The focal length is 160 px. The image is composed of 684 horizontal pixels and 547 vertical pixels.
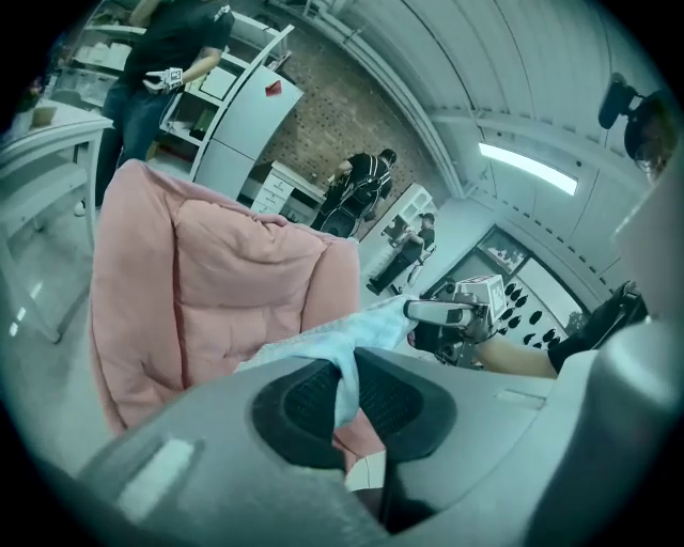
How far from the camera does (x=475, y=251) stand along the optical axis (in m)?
2.865

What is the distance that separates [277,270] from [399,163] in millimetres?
3025

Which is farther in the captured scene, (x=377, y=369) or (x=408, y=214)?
(x=408, y=214)

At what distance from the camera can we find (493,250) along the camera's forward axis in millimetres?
2607

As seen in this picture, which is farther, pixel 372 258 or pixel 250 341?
pixel 372 258

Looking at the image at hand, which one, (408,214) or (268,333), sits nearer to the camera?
(268,333)

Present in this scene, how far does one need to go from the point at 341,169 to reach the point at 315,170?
2.876 ft

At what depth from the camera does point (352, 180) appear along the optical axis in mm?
1517

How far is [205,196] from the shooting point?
22.4cm

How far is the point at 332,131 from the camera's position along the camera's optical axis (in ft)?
6.245

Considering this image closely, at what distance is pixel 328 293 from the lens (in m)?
0.505

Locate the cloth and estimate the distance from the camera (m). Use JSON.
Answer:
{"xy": [348, 374], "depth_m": 0.097}

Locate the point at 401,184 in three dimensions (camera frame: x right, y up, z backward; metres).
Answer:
(1.049, 1.559, -2.772)

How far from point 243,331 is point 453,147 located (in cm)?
372.9

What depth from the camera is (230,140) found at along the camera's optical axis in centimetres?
115.8

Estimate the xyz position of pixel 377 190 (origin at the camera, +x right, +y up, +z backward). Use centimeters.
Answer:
(33.6, 79.7, -158.4)

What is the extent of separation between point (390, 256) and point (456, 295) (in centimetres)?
284.4

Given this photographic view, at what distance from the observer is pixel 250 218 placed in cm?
29.6
